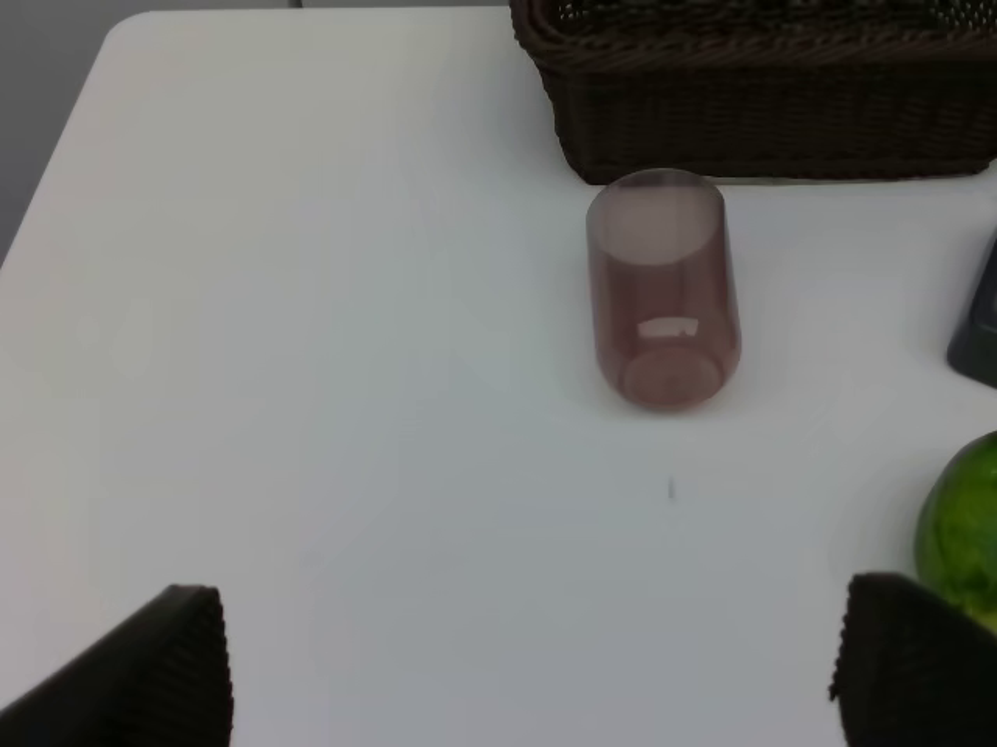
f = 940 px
Cropping steadily from the right border, which object starts losing pixels first: the cup or the green fruit seen at [965, 531]? the green fruit
With sorted(objs, key=lambda o: -o.x), would the cup appear after or before a detection at the image's centre column? before
